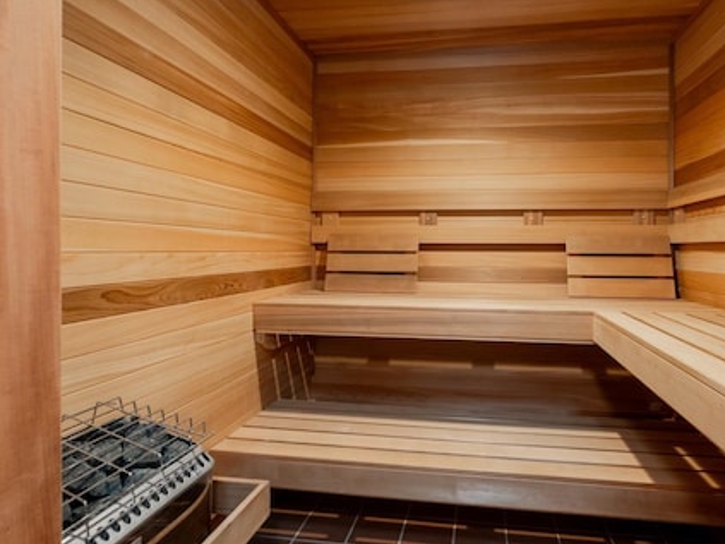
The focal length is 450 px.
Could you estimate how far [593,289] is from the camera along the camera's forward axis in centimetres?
239

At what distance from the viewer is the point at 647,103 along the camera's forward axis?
2402mm

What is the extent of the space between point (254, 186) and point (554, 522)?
2.21m

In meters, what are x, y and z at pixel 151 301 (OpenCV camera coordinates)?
(-0.70, 0.09, 1.66)

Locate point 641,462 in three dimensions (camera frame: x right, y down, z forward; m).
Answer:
(1.14, 0.77, 1.72)

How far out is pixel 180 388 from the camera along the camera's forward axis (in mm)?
1850

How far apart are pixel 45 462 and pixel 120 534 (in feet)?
1.61

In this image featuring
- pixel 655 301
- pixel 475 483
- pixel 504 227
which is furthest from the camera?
pixel 504 227

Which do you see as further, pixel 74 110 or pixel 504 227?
pixel 504 227

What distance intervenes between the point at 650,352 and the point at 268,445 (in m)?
1.57

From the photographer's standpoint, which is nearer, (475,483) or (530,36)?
(475,483)

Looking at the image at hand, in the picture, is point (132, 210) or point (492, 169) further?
point (492, 169)

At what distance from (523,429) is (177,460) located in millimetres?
1485

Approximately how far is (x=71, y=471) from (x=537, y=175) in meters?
2.44

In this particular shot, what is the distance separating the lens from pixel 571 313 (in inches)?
73.8

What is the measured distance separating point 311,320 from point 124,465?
989 mm

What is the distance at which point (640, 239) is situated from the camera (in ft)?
7.79

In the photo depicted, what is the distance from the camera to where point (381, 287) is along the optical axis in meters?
2.73

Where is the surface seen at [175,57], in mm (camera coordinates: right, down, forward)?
(-669, -793, 1742)

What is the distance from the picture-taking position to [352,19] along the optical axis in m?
2.45

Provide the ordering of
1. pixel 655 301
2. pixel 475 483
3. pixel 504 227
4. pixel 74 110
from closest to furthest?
pixel 74 110 → pixel 475 483 → pixel 655 301 → pixel 504 227

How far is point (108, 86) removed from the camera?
1.47m

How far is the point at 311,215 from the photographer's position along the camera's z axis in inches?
117
